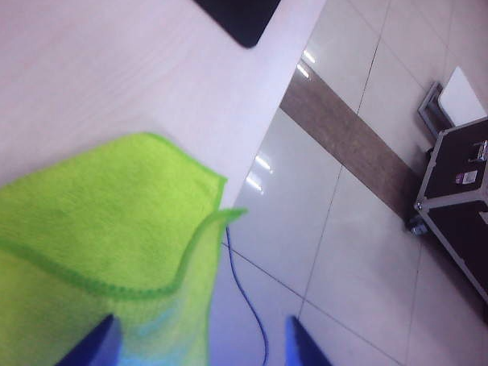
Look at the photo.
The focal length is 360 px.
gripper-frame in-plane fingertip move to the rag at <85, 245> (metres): 0.080 to the left / 0.060 down
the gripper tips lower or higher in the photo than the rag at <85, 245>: lower
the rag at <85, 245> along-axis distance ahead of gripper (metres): 0.101
